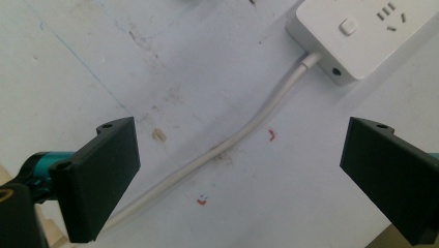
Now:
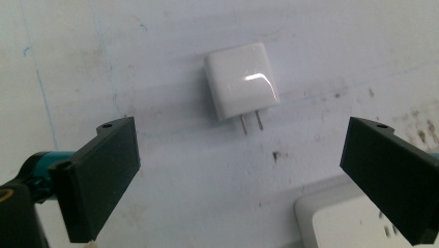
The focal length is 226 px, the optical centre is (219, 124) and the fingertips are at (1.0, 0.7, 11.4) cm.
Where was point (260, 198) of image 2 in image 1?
[258, 38]
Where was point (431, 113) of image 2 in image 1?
out of view
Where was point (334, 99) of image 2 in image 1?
out of view
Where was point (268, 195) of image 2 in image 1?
[263, 32]
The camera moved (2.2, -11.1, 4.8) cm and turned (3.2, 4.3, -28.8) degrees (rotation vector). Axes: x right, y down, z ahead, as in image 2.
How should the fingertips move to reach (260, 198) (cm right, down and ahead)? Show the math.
Match in image 1: (258, 38)
Lens distortion: small
With the camera's turn undone = (258, 38) rotated by (-3.2, -4.3, 28.8) degrees = (273, 77)
Parallax in y = 77 - 198 = -121 px
Pixels from centre = 77 - 124 = -47 px
Depth = (focal length * move down - pixels from centre * move ahead) / parallax = (226 * (-11.1) - (-47) * 4.8) / (-121) = (-2508.6 - (-225.6)) / (-121) = -2283 / (-121) = 18.9 cm
Right of the camera = (x - centre x) * depth / focal length = (260 - 219) * 18.9 / 226 = 3.4 cm
Down from the camera = (y - centre y) * depth / focal length = (198 - 124) * 18.9 / 226 = 6.2 cm
Offset = (right, down, depth) - fingertips = (3.4, 6.2, 18.9) - (1.0, 0.7, 11.4) = (2.4, 5.5, 7.5) cm
Is that point where the fingertips would close? no
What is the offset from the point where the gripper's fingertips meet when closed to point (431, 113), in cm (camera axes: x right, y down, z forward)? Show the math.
Match in image 1: out of view, so can't triangulate
Depth: about 20.3 cm
Right of the camera: about 19.2 cm
Down from the camera: about -1.0 cm
Offset = (right, down, depth) - fingertips = (19.2, -1.0, 20.3) - (1.0, 0.7, 11.4) = (18.2, -1.7, 8.9) cm
Is that point where the fingertips would close? no
